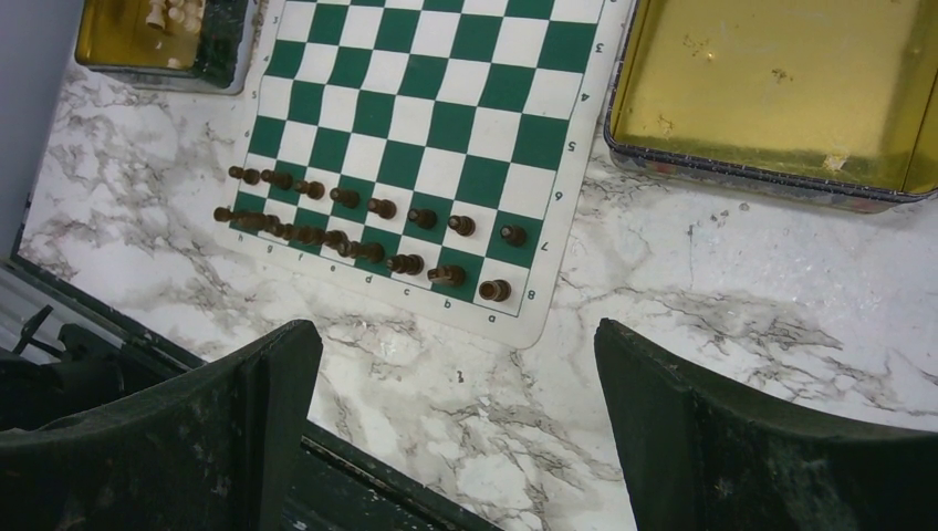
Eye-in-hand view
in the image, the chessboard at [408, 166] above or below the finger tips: above
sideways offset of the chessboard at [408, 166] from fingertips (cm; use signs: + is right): -4.6
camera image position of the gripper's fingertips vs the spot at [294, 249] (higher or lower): lower
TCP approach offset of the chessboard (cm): 23.6
